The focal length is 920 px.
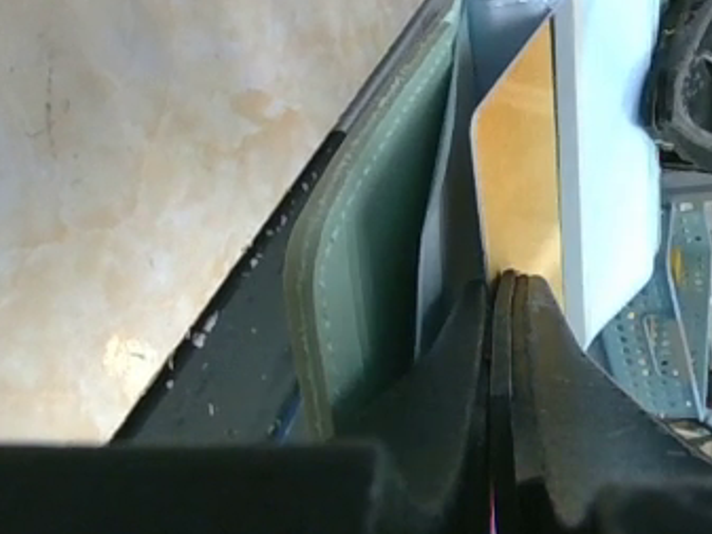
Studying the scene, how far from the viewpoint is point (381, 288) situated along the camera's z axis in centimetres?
12.6

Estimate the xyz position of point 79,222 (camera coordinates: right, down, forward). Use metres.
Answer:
(-0.085, -0.015, 0.306)

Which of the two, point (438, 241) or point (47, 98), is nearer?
point (438, 241)

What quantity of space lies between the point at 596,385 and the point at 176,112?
0.278m

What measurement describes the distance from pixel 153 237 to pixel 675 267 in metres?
0.656

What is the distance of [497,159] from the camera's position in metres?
0.148

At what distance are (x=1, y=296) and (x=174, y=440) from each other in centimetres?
8.7

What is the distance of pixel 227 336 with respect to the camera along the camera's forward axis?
0.367 metres

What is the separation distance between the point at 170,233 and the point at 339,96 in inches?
5.95

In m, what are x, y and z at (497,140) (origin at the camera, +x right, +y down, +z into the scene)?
(0.023, -0.021, 0.147)

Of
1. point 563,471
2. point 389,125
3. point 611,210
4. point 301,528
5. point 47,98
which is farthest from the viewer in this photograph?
point 47,98

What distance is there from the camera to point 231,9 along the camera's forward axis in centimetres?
38.4

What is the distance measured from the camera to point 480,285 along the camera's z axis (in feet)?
0.472

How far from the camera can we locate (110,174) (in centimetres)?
31.9

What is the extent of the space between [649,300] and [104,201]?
2.029ft

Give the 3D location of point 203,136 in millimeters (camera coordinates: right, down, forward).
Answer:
(-57, -51, 363)

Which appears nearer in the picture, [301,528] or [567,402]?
[301,528]

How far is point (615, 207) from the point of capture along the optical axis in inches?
7.86

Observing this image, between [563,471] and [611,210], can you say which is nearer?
[563,471]

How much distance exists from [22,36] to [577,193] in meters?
0.189

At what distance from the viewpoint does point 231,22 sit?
1.259 feet

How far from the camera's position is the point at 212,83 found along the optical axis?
37.0cm

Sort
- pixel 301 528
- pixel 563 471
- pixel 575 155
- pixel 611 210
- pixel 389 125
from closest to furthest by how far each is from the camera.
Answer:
pixel 301 528, pixel 563 471, pixel 389 125, pixel 575 155, pixel 611 210
